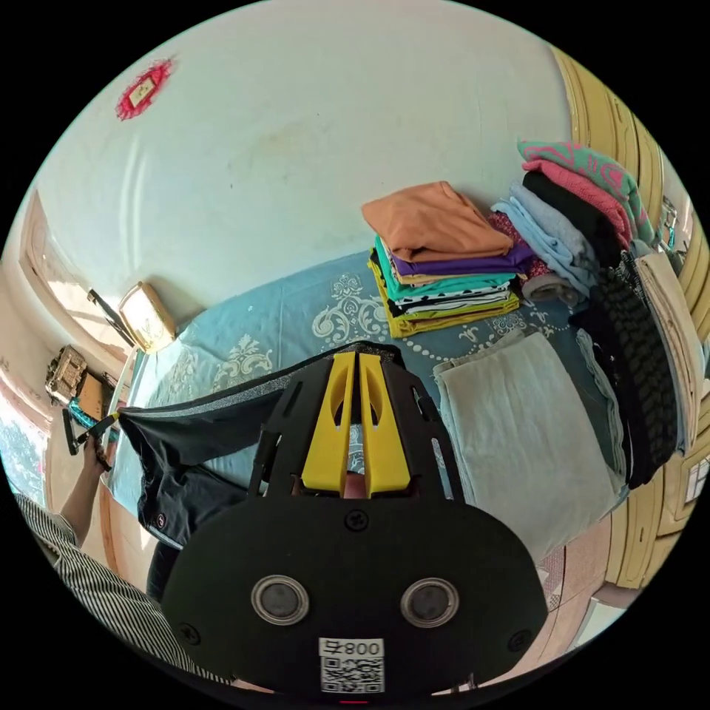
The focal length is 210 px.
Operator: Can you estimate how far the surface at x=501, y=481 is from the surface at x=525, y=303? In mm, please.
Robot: 494
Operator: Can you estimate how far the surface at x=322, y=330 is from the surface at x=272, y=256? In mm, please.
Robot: 444
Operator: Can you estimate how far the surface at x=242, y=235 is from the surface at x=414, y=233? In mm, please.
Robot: 688
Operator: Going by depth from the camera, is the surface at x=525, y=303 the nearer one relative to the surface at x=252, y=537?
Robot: nope
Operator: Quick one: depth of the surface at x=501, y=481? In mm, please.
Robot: 283
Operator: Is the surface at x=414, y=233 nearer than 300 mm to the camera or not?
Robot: nope
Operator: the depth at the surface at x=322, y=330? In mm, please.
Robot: 615
